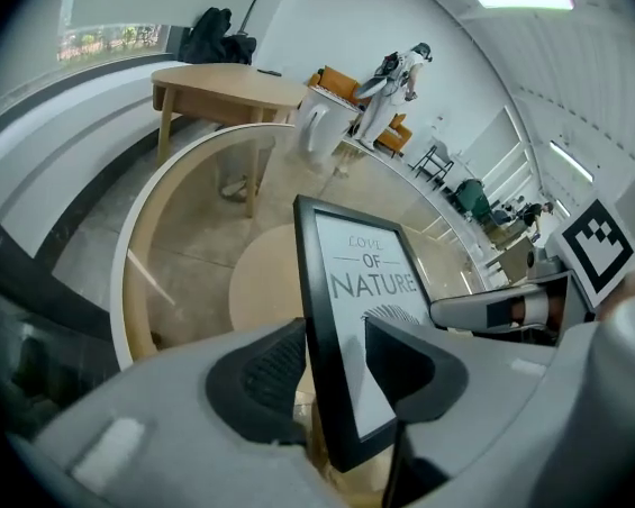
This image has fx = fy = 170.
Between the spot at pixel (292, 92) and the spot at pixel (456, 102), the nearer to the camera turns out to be the spot at pixel (292, 92).
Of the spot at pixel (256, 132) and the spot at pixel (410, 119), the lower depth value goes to the spot at pixel (256, 132).
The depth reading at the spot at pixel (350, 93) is 1.93 meters.
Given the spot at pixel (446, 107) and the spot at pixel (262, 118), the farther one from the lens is the spot at pixel (446, 107).
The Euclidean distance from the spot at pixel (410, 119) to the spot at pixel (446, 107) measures 0.81 meters.
